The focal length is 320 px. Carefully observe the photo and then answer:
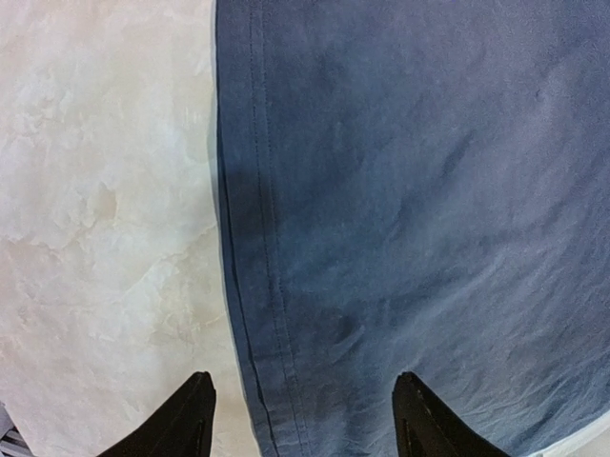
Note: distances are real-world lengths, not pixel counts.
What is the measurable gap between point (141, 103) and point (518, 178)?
22.5 cm

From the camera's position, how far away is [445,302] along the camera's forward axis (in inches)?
7.26

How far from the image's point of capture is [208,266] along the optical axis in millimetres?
167

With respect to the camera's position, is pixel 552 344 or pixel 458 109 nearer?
pixel 458 109

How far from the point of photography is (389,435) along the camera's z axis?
20.6 cm

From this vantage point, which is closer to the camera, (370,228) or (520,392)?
(370,228)

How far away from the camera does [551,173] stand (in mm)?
175

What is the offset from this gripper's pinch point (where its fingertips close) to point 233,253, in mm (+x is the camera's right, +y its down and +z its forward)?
(-36, -37, 74)

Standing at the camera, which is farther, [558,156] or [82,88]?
[558,156]

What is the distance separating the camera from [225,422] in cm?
19.0

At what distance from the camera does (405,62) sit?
0.154 meters

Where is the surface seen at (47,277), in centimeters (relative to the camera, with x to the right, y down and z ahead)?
(-16.1, 3.4, 15.9)

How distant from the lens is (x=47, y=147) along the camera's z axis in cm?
14.4

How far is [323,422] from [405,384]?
0.144m

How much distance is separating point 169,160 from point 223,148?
0.096 feet

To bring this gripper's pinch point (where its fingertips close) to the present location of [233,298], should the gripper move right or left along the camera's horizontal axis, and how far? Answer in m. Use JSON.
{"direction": "left", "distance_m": 0.038}

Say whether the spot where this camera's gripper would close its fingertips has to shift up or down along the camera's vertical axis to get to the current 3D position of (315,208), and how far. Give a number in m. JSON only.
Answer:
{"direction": "up", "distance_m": 0.060}

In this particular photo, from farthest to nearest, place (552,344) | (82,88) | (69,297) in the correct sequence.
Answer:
(552,344) > (69,297) > (82,88)

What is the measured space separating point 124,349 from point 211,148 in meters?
0.136

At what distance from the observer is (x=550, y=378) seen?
8.48 inches

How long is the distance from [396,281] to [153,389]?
0.171m

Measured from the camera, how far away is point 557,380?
21.8 centimetres

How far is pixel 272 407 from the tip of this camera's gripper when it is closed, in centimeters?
12.0

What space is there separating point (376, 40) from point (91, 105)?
0.518 feet

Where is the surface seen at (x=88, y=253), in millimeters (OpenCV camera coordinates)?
(-124, 17, 159)

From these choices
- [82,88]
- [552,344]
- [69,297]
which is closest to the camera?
[82,88]

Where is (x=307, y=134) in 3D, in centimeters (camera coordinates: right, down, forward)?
(0.2, -4.4, 15.8)
